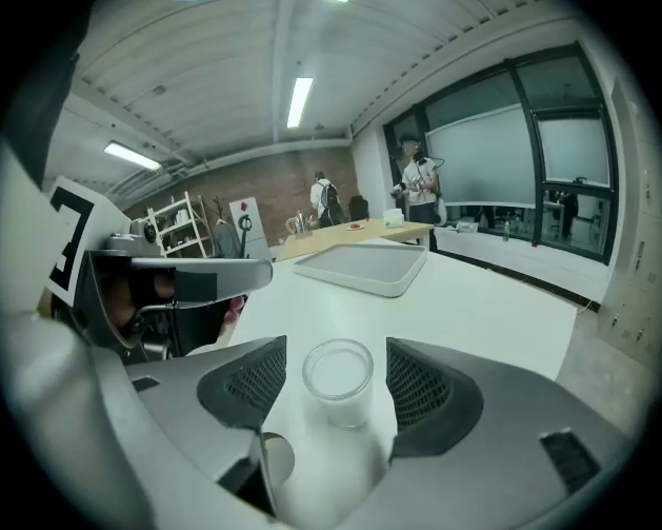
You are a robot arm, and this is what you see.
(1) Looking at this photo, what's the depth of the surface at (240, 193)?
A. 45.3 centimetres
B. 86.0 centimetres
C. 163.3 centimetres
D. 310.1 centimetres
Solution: D.
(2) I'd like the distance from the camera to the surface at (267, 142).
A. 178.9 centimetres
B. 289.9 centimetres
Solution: B.
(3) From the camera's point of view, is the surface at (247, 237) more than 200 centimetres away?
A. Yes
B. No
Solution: A.
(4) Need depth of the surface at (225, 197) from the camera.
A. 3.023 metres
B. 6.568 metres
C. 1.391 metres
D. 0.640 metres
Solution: A.
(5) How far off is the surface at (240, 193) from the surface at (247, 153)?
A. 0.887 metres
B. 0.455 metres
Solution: A.
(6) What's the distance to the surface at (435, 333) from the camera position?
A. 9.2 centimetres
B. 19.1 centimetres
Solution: B.
